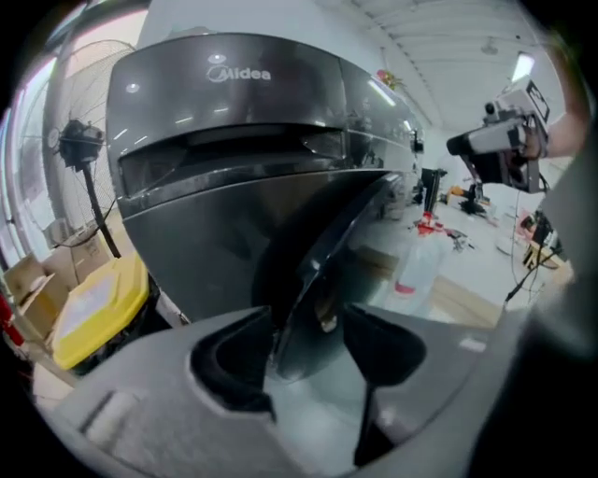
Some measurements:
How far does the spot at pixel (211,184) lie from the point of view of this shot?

approximately 8.9 cm

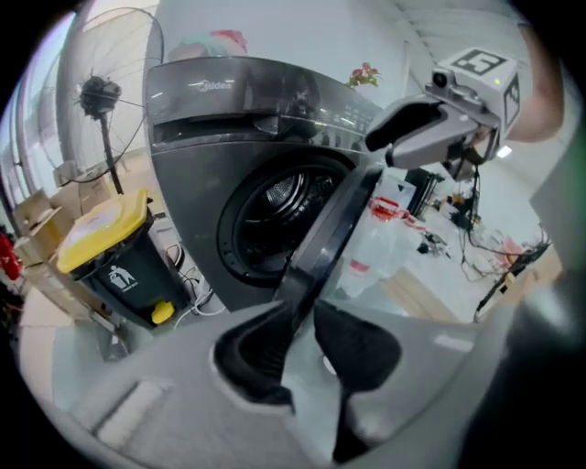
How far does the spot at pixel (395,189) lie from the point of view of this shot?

approximately 116.5 cm

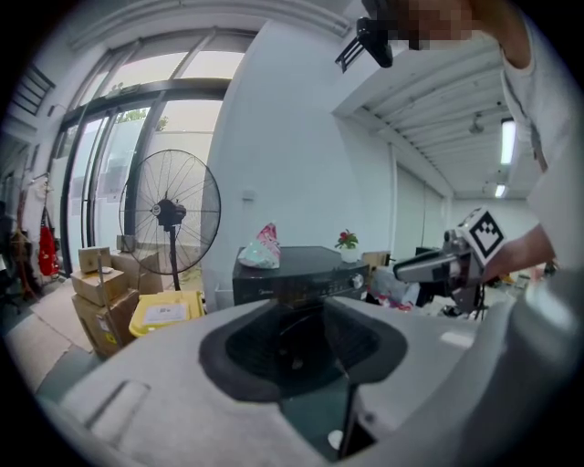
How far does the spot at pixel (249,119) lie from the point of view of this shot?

approximately 97.2 cm

